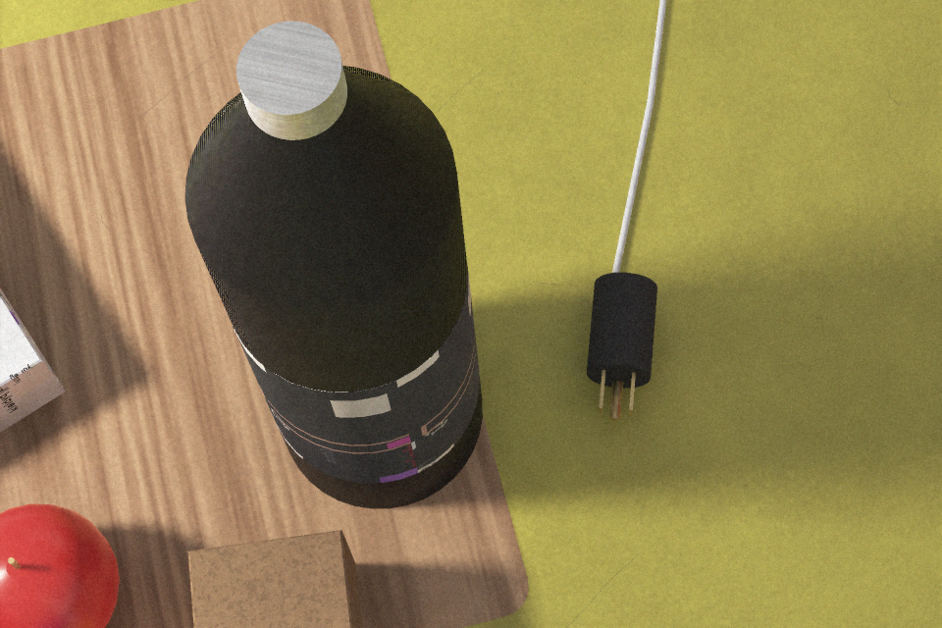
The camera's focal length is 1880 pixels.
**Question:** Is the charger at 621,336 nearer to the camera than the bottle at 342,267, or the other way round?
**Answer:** That would be the bottle.

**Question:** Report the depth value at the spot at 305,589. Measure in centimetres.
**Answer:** 73.8 centimetres or so.

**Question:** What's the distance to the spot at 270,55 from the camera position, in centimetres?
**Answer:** Maybe 53.5 centimetres.

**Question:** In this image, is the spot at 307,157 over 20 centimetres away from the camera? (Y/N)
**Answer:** Y

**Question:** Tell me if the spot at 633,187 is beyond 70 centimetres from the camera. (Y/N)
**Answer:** Y

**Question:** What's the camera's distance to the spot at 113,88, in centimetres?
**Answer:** The spot at 113,88 sits about 88.6 centimetres away.

